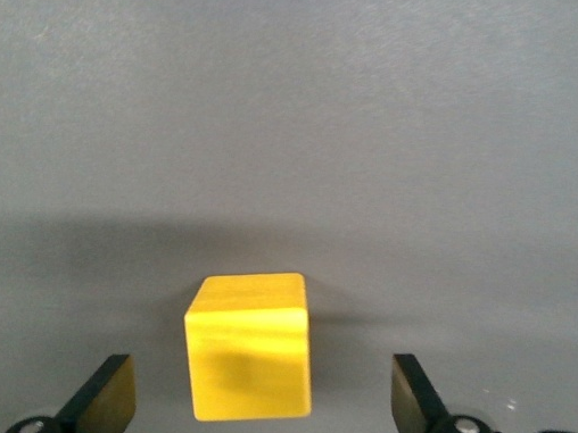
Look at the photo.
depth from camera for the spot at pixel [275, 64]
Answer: 20.9 centimeters
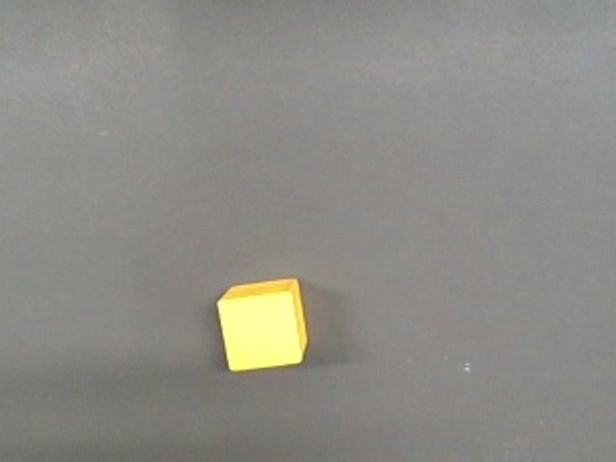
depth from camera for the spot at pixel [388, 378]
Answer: 56.6 centimeters
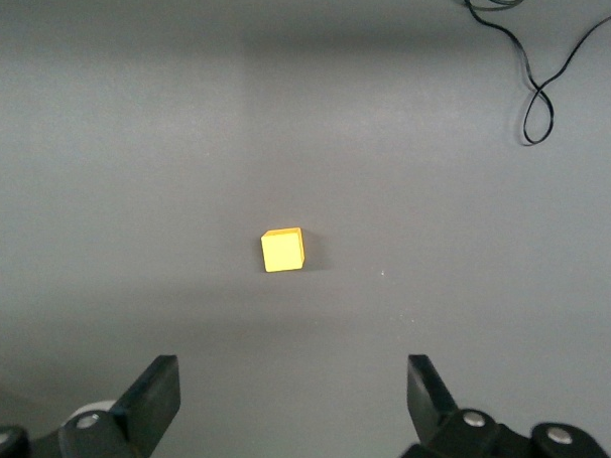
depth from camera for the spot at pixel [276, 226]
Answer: 57.7 centimeters
